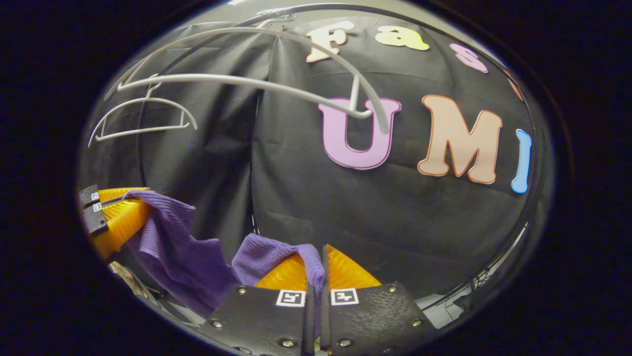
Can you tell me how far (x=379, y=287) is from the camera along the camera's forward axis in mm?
62

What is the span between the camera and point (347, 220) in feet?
1.81

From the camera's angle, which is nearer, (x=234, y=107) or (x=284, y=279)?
(x=284, y=279)

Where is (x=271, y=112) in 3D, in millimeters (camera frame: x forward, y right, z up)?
(624, -209, 355)

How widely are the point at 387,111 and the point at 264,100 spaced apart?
550mm

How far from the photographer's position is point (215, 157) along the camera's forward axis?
0.53 m

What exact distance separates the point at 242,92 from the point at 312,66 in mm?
344

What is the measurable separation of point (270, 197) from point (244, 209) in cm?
15.1

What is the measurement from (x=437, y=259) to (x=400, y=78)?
76.7 cm

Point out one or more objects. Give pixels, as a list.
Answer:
- white hanger [256,84]
- purple garment [182,252]
- small hanger [143,118]

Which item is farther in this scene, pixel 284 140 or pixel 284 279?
pixel 284 140

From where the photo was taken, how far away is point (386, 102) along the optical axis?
42.4 cm

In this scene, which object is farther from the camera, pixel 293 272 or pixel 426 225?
pixel 426 225

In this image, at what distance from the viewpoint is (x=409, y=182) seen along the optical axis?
44.2 centimetres

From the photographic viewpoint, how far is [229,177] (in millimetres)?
610

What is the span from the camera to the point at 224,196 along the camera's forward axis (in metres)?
0.60

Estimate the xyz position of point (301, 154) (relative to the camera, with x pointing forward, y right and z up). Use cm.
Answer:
(60.5, -6.2, 12.4)

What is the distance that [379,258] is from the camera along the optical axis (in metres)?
0.51
